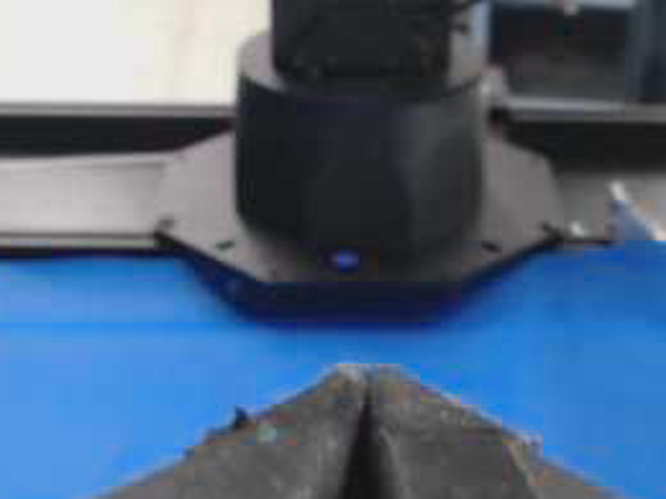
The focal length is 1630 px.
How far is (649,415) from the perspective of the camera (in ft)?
2.321

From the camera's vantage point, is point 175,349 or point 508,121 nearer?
point 175,349

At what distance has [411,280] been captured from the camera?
2.593 ft

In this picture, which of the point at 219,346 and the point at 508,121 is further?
the point at 508,121

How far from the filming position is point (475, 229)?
836 mm

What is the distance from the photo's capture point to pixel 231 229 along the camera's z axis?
831 mm

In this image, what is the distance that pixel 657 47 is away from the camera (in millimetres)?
1444

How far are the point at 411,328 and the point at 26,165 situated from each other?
28.5cm

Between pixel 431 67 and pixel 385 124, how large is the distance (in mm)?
37

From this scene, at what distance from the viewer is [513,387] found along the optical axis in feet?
2.385

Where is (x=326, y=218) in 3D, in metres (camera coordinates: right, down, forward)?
(-0.003, -0.015, 0.807)

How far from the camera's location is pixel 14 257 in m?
0.837

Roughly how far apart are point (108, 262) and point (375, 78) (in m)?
0.167

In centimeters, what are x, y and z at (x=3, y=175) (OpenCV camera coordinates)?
(-18.6, -4.2, 93.0)

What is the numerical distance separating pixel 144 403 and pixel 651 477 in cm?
22.2

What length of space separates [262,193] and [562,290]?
0.158m

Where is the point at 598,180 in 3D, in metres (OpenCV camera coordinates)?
(0.152, -0.040, 0.941)

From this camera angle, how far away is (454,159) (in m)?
0.812

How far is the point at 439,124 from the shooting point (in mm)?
794

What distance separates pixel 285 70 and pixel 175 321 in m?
0.133
